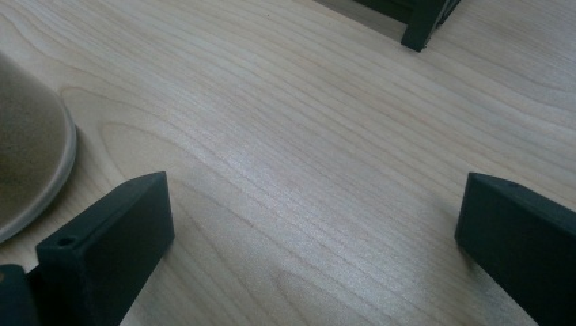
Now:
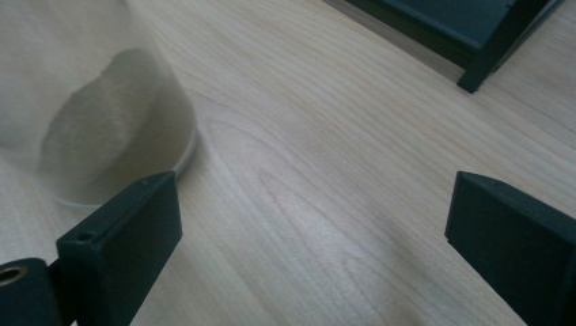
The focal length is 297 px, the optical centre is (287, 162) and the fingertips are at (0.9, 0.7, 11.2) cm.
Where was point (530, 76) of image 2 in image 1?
[481, 25]
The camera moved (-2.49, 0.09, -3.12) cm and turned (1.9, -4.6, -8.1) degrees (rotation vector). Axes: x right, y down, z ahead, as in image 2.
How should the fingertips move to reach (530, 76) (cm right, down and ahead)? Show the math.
Match in image 1: (481, 25)
Lens distortion: small
Without the rotation = (481, 25) rotated by (-1.9, 4.6, 8.1) degrees = (532, 60)
Shift in y = 60 - 76 = -16 px
Pixels from centre = 60 - 162 = -102 px
Depth = (focal length * move down - pixels from centre * move ahead) / shift = (297 * 0.09 - (-102) * (-3.12)) / (-16) = (26.73 - 318.24) / (-16) = -291.51 / (-16) = 18.2 cm
Right of the camera ≈ 15.1 cm
Down from the camera ≈ -5.3 cm
Offset = (right, down, depth) - fingertips = (15.1, -5.3, 18.2) - (0.9, 0.7, 11.2) = (14.2, -6.0, 7.0) cm
Would closing now pinch that exact spot? no
